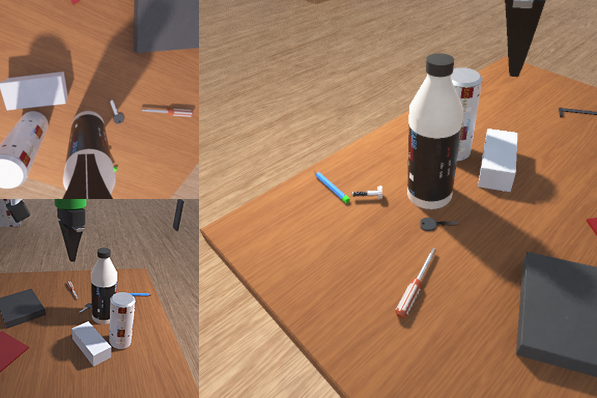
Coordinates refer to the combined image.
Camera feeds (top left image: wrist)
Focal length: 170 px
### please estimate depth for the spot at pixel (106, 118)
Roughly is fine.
About 13 in.

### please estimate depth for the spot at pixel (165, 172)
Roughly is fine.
About 15 in.

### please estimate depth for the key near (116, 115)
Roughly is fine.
About 13 in.

